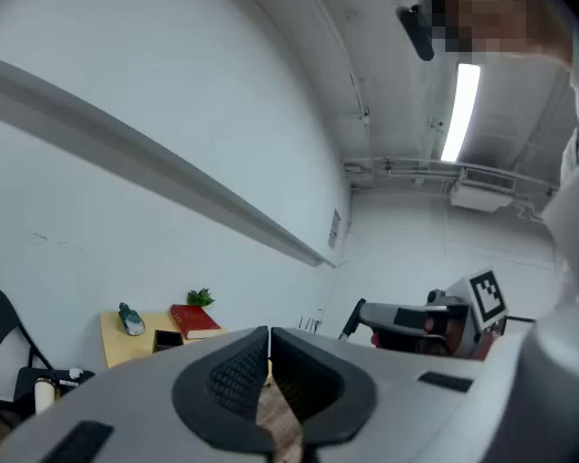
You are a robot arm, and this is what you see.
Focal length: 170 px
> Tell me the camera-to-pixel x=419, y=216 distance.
274 centimetres.
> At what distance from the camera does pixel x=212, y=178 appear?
It's about 76 centimetres away.
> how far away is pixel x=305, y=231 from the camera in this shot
It's about 171 centimetres away.
